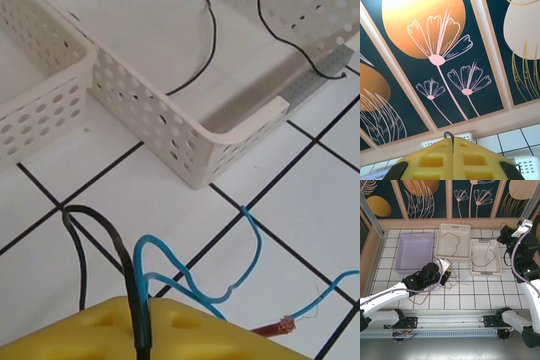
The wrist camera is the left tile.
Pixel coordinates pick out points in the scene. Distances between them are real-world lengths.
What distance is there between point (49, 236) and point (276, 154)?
0.197m

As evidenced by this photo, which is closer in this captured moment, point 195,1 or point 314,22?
point 314,22

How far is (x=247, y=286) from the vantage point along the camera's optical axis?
1.091 ft

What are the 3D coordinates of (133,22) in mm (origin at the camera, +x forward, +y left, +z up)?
(457, 47, 160)

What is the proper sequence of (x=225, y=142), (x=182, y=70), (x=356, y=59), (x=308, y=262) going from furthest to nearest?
(x=356, y=59) → (x=182, y=70) → (x=308, y=262) → (x=225, y=142)

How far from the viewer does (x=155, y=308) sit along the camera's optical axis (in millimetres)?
86

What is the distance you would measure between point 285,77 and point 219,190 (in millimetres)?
141

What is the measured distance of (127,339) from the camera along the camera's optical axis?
0.075 metres

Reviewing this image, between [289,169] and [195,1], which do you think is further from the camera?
[195,1]

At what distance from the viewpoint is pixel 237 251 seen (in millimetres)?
345

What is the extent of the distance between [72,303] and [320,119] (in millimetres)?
264

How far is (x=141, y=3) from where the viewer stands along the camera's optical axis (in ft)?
1.553

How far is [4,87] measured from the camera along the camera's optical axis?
394mm

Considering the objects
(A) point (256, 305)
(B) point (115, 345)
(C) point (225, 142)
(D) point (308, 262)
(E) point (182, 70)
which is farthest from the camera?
(E) point (182, 70)

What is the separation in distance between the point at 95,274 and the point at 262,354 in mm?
264

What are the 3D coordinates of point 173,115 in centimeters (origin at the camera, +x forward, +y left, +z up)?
(31.2, 0.5, 4.4)

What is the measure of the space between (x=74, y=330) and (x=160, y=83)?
1.181ft

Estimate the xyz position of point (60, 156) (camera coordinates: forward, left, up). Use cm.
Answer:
(36.9, 9.7, 1.9)

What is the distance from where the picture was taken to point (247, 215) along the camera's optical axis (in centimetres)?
36.1

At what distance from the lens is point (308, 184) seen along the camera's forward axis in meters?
0.383

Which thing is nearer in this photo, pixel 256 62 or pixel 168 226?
pixel 168 226

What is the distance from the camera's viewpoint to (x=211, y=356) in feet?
0.244

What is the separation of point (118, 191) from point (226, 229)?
88 mm
